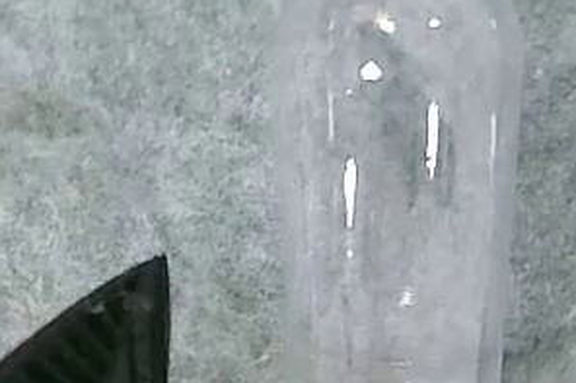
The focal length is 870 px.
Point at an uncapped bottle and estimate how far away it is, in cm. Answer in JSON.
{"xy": [403, 189], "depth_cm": 18.9}
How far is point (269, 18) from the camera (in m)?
0.17
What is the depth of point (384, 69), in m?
0.18
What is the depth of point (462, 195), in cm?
19.0
